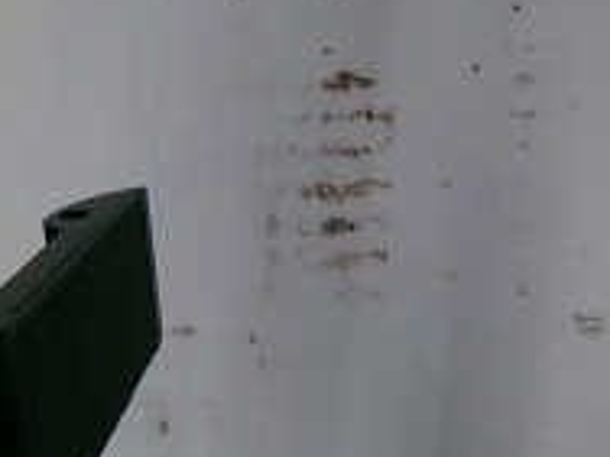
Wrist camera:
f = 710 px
Could you estimate how far pixel (257,377) is from the camera?
9.0 inches.
What is the distance between the camera and pixel (274,251)?
9.0 inches.
From where this photo was taken, how far away is pixel (306,131)?
8.9 inches.
